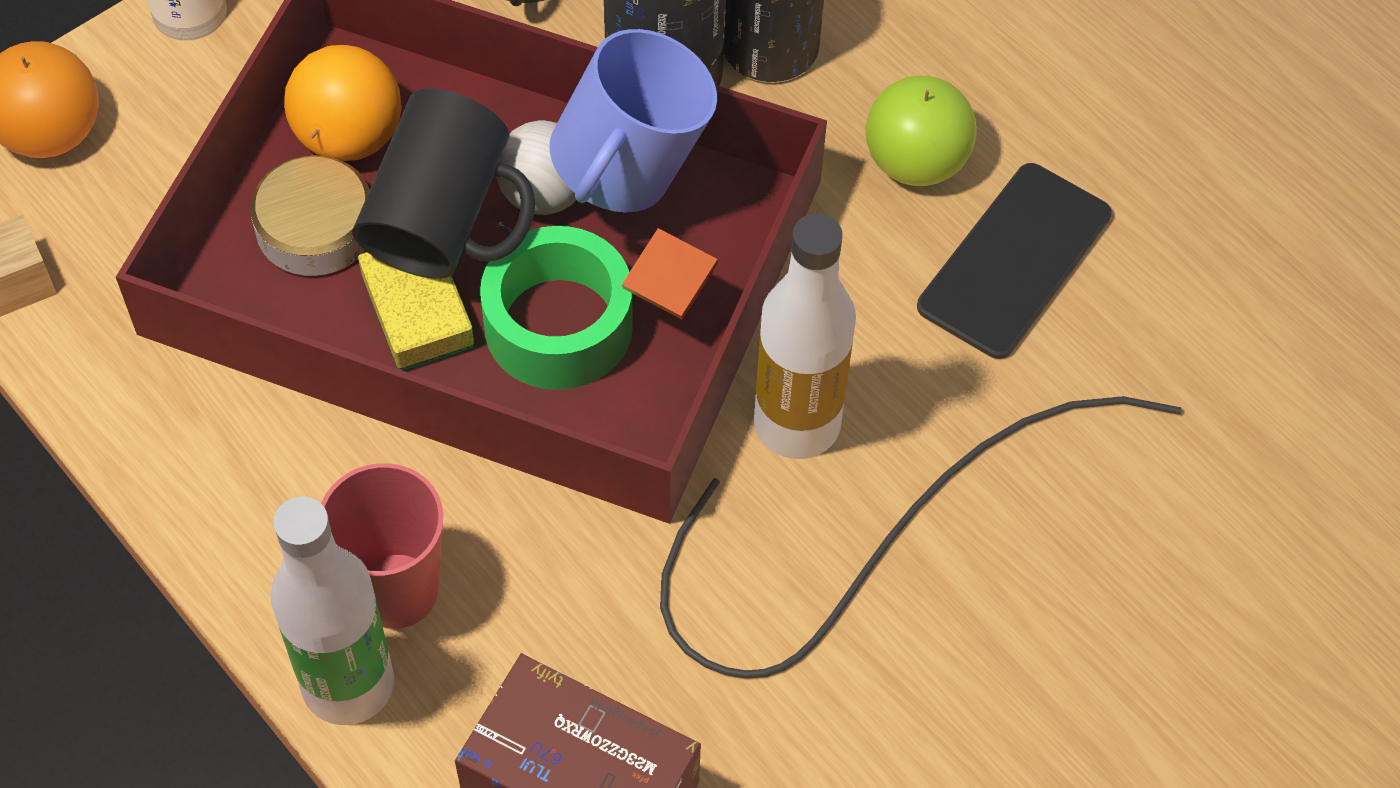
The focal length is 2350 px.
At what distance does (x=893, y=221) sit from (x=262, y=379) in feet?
1.519

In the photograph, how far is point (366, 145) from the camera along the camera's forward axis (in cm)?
166.9

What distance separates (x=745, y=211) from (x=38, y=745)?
0.973 m

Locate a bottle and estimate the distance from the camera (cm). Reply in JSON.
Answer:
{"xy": [805, 346], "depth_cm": 147.5}

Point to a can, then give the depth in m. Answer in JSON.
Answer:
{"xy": [309, 215], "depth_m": 1.646}

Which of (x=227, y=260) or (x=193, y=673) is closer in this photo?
(x=227, y=260)

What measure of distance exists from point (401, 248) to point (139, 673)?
0.815m

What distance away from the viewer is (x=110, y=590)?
231.7cm

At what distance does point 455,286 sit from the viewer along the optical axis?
1626 mm

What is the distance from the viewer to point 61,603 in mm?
2309

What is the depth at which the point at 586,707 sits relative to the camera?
1433mm

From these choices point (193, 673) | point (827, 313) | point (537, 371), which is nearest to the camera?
point (827, 313)

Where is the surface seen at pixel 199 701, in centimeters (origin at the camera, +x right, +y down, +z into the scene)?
(-48.2, 29.6, 226.0)

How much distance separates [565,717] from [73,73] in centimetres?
60.8

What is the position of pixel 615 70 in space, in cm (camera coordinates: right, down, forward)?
(-5.9, -22.5, 163.5)

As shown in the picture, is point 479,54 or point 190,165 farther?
point 479,54

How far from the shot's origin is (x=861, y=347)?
164.4cm

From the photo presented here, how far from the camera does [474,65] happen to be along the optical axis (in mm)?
1746

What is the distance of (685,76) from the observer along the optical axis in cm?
162.7
